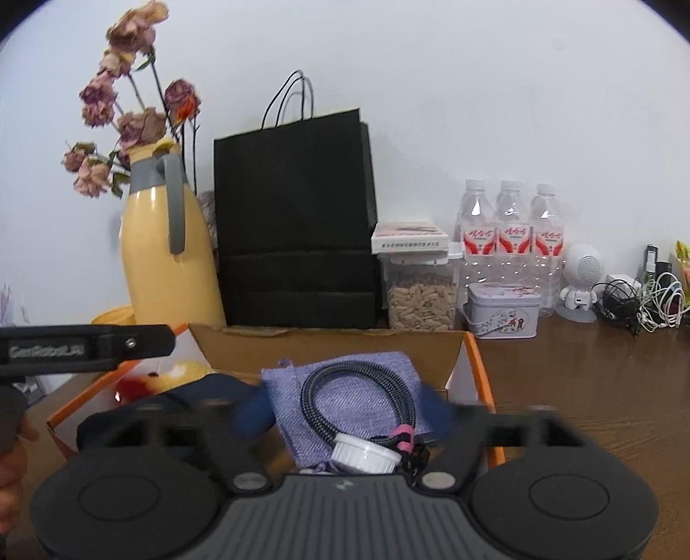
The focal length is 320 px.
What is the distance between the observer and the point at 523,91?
1.301ft

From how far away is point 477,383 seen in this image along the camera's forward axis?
0.719 feet

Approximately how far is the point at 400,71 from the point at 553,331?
0.502 m

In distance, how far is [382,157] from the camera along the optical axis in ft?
1.639

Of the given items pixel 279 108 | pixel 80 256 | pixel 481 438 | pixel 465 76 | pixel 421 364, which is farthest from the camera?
pixel 80 256

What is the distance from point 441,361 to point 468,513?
0.271 meters

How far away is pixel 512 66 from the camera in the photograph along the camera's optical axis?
38.3 centimetres

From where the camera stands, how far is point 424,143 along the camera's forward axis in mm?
476

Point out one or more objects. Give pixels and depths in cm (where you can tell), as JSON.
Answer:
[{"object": "white ribbed cap", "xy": [365, 455]}, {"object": "seed jar", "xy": [421, 289], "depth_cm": 43.3}, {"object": "coiled braided cable", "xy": [358, 396]}]

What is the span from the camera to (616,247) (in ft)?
1.472

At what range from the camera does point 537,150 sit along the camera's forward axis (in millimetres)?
432

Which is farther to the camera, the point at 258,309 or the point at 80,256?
the point at 80,256

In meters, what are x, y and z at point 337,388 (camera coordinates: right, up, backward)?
(-0.006, -0.060, -0.242)

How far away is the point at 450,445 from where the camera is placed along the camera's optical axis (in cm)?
7.0

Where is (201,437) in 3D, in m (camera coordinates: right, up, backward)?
(-0.037, -0.032, -0.071)

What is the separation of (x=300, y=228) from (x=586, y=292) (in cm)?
49.8

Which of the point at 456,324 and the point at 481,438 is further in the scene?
the point at 456,324

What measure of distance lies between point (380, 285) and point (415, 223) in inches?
4.84
